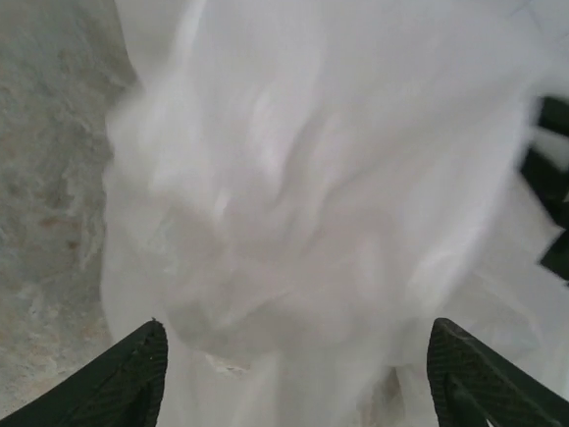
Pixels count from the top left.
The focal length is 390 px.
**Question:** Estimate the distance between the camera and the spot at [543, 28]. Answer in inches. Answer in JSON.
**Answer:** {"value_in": 21.1}

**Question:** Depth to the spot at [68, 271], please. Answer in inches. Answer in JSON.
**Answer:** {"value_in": 8.2}

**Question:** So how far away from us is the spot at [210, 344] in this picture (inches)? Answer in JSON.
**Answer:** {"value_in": 9.3}

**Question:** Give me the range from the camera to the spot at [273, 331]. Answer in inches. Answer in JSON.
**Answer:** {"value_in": 10.0}

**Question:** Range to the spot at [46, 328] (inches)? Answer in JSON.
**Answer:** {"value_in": 7.7}

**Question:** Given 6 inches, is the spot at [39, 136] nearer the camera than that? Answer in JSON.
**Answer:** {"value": false}

